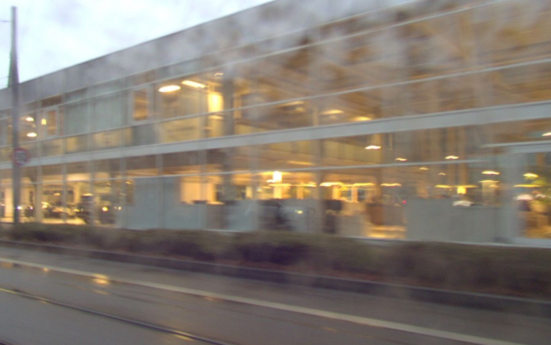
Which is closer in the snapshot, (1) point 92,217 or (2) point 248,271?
(2) point 248,271

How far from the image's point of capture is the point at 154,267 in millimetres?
10651

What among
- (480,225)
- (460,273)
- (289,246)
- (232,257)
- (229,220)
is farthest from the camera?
(229,220)

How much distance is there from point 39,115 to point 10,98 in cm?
325

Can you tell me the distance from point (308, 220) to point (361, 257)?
7.00 metres

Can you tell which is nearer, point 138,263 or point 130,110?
point 138,263

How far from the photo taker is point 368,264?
8561 millimetres

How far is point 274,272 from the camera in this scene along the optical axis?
911 centimetres

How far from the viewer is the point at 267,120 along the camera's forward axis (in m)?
29.5

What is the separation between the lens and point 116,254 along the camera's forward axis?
11.9m

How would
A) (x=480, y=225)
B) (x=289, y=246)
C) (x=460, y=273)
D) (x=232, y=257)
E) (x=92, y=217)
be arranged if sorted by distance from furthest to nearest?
(x=92, y=217) → (x=480, y=225) → (x=232, y=257) → (x=289, y=246) → (x=460, y=273)

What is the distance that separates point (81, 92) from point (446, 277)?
1801cm

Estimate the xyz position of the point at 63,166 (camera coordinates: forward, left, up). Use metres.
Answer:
(21.68, 9.55, 0.27)

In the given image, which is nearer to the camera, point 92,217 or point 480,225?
point 480,225

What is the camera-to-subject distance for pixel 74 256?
490 inches

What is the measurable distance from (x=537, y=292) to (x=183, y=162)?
13898 millimetres

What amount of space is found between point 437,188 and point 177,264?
12.7 metres

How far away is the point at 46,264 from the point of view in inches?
441

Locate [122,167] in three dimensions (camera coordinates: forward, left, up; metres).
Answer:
(19.19, 6.04, 0.19)

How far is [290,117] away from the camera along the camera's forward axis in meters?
28.6

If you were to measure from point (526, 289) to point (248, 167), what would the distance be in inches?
494

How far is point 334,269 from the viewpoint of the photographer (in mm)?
8842

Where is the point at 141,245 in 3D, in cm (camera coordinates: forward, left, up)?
(1152, 317, -169)
